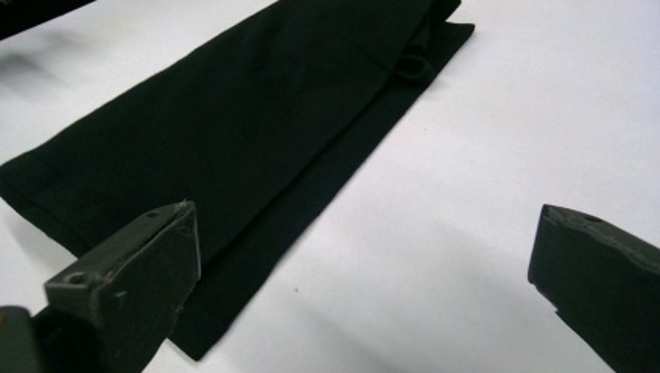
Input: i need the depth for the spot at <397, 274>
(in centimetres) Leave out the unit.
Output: 16.3
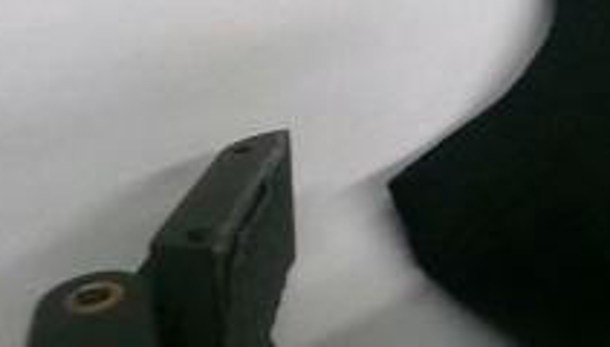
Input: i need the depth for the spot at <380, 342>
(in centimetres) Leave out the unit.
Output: 10.6
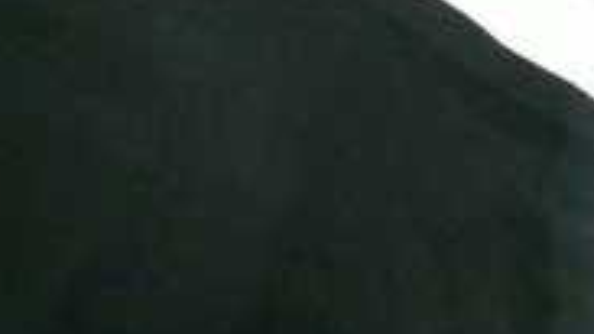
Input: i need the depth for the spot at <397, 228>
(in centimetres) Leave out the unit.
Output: 20.0
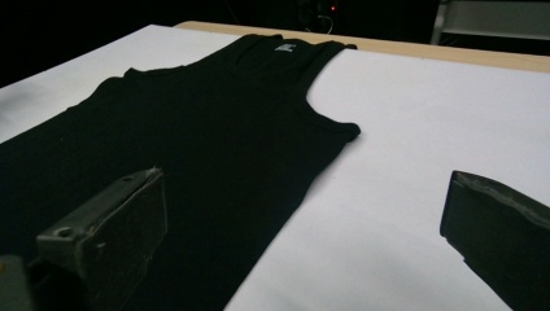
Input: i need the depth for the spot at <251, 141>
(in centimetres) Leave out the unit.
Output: 28.2
